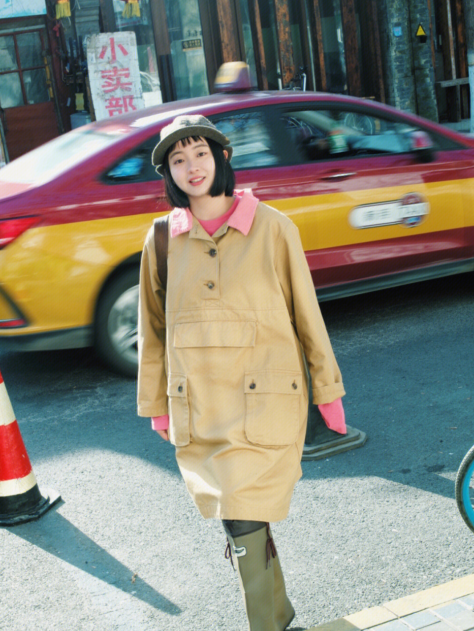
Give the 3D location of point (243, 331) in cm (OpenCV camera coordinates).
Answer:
(2, 5, 255)

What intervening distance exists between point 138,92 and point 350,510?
10093mm

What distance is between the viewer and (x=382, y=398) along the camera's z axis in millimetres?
5047

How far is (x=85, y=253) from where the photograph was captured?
5289 millimetres

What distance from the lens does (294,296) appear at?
103 inches

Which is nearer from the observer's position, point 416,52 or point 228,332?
point 228,332

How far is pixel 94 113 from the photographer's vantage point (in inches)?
508

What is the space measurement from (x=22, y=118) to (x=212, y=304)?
478 inches

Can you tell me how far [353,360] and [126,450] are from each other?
1807mm

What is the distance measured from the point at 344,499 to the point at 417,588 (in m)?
0.79

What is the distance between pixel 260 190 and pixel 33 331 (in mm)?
1757

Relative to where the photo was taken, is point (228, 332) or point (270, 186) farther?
point (270, 186)

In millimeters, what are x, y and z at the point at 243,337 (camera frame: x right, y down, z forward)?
(18, 66, 2547)

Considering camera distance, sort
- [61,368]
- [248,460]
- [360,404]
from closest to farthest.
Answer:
[248,460], [360,404], [61,368]

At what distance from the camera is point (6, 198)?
17.0ft

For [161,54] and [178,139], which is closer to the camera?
[178,139]

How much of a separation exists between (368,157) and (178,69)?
374 inches

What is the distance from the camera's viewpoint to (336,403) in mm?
2662

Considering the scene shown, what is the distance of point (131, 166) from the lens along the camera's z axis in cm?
549

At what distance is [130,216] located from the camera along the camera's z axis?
5.42 m

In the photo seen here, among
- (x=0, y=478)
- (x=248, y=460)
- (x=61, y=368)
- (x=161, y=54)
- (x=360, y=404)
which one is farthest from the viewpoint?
(x=161, y=54)

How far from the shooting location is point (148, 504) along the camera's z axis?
402 centimetres

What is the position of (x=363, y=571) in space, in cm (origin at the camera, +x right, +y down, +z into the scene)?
(49, 99, 335)
